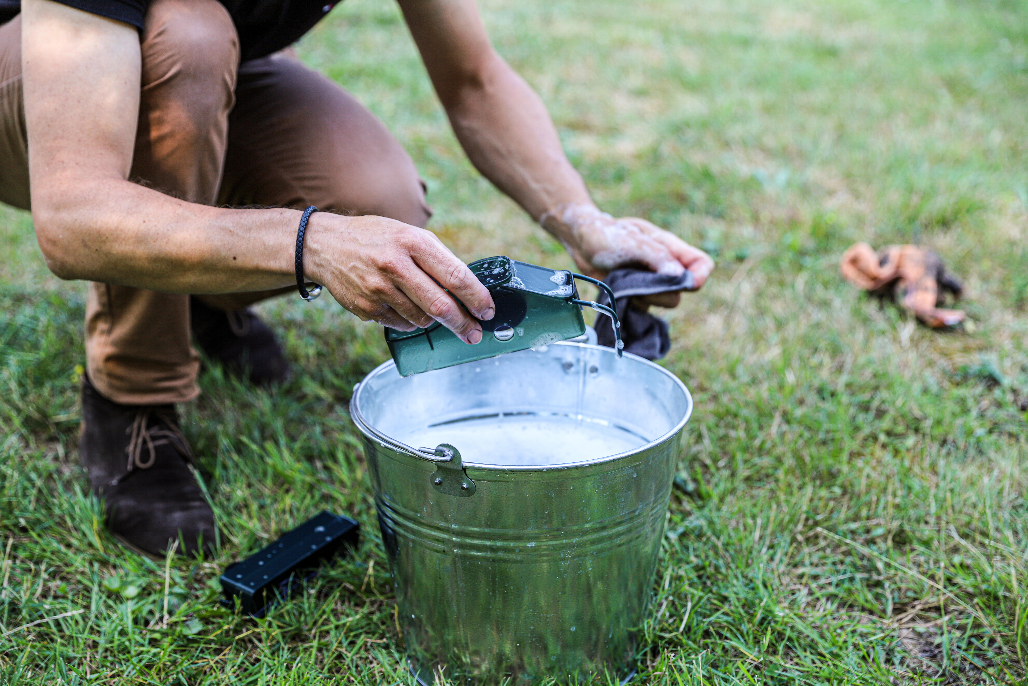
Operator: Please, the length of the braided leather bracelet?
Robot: 0.064m
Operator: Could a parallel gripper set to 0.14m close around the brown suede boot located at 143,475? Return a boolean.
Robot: true
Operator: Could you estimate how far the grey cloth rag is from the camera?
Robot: 1.022m
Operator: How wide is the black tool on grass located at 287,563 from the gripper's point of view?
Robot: 0.041m
